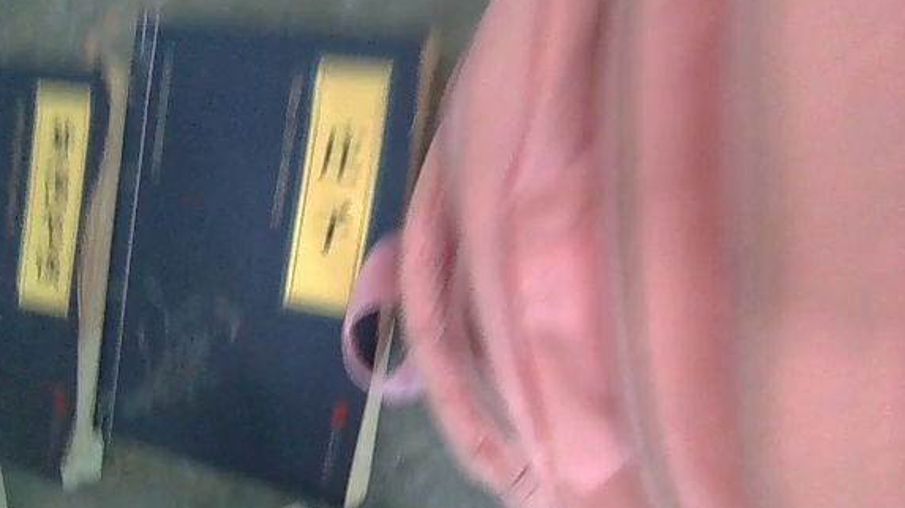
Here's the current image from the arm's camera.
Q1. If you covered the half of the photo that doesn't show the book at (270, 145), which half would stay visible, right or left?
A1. left

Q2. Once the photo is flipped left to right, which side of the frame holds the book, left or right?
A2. right

